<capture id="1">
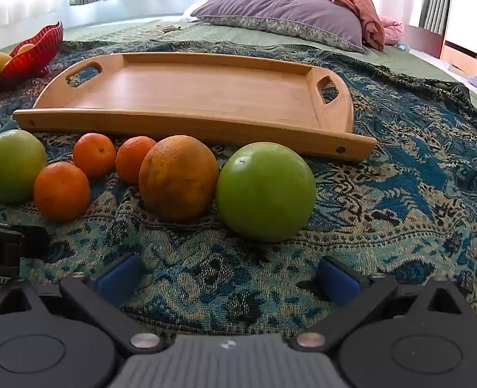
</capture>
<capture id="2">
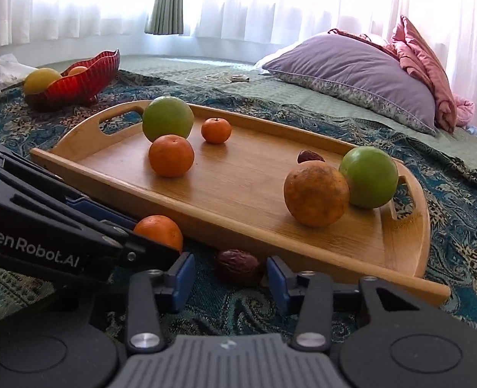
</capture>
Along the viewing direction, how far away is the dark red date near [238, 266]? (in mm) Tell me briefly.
Approximately 159 millimetres.
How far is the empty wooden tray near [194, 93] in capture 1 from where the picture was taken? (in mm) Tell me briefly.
That's 315 millimetres.
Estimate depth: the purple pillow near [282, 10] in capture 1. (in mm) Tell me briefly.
836 millimetres from the camera.
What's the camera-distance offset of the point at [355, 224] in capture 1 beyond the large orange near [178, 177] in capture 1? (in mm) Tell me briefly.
Depth difference is 26 millimetres.
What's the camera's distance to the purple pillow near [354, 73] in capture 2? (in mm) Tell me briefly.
The camera is 830 millimetres from the purple pillow near [354, 73] in capture 2.
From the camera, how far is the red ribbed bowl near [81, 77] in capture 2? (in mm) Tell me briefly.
Looks like 393 millimetres.
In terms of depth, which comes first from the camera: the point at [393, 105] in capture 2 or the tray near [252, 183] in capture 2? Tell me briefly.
The tray near [252, 183] in capture 2.
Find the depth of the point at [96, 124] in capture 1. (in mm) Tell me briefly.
Somewhere near 237 millimetres.
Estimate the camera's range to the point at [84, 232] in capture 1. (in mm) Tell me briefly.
Maybe 155 millimetres.
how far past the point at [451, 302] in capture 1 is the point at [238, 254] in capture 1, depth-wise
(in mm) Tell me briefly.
Close to 87 millimetres.
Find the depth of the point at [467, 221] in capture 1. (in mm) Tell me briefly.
That's 154 millimetres.
